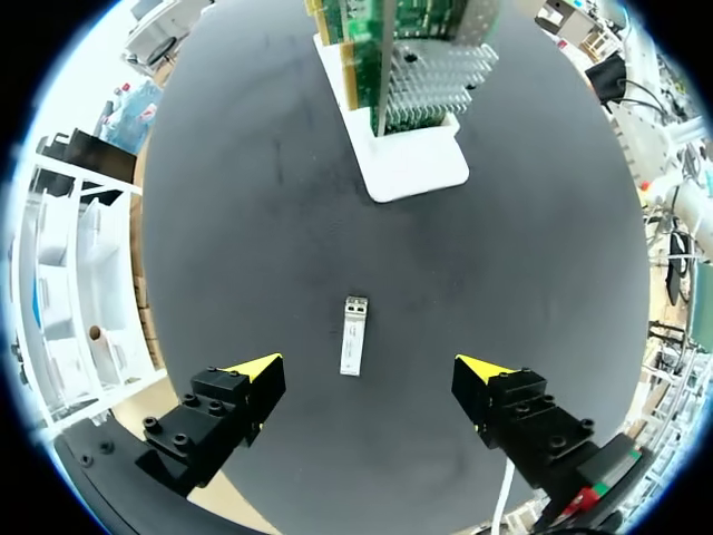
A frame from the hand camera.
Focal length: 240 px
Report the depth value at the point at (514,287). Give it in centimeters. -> 16.3cm
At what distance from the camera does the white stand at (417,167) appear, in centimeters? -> 16.0cm
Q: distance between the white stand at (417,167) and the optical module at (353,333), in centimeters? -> 12.8cm
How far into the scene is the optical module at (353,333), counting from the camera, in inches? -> 6.2in
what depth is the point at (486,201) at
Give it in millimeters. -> 163mm
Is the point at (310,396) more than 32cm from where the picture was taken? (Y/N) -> N
